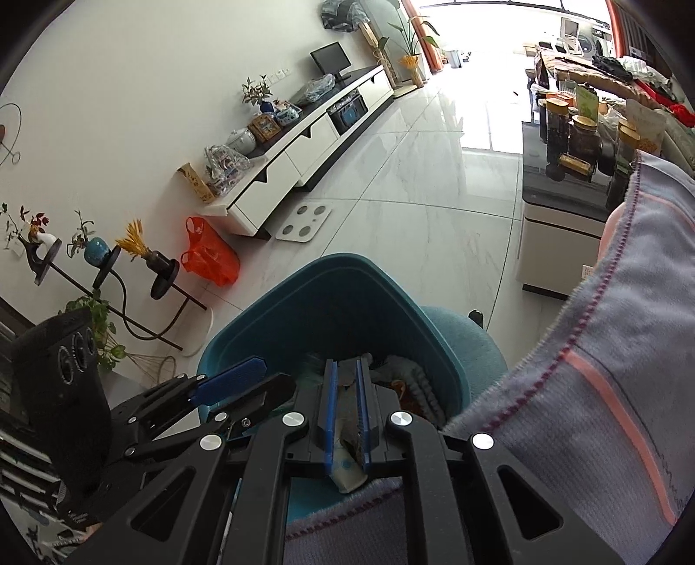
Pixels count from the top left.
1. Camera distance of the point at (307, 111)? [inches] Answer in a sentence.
The point at (307, 111) lies at roughly 57.2 in from the camera.
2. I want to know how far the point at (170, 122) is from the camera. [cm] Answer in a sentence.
The camera is separated from the point at (170, 122) by 105.2 cm.
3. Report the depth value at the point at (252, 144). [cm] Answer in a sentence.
Along the camera's viewing axis, the point at (252, 144) is 139.0 cm out.
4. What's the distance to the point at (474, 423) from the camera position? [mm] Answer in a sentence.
In camera coordinates, the point at (474, 423) has a depth of 78 mm.
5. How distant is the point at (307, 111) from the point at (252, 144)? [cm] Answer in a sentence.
In the real scene, the point at (252, 144) and the point at (307, 111) are separated by 44.2 cm, point to point.
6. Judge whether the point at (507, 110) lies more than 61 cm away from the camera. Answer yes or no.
Yes.
